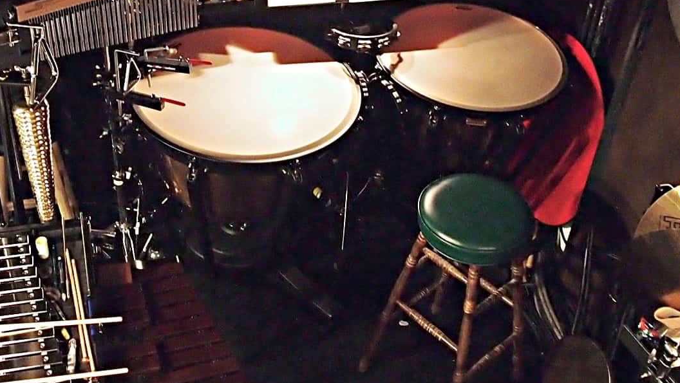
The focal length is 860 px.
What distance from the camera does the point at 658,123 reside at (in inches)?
142

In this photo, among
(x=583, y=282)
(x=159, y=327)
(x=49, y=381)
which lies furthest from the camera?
(x=583, y=282)

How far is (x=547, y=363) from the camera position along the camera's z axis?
3.60m

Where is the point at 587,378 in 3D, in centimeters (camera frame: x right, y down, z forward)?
(93, 70, 340)

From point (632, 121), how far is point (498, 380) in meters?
1.26

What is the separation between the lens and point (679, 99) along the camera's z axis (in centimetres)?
345

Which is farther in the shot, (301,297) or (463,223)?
(301,297)

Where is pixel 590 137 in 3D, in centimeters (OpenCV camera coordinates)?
(111, -24, 392)

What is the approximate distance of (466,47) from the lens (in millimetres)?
3773

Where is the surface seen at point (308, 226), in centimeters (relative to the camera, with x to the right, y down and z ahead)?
(-16, 17, 419)

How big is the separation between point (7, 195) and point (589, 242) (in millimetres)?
2449

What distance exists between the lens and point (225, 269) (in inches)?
166

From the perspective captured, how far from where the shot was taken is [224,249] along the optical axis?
4153mm

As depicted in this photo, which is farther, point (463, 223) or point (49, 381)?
point (463, 223)

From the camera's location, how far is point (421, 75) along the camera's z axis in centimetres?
359

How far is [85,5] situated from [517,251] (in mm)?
1902

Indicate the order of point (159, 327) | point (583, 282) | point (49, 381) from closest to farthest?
point (49, 381) < point (159, 327) < point (583, 282)

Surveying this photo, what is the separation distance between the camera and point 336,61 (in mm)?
3707

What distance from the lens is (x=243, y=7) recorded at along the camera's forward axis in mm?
3823

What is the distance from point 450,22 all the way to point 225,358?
5.95 feet

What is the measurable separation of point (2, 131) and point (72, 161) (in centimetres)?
79

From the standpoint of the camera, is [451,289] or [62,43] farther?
[451,289]

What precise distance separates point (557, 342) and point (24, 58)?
249 cm
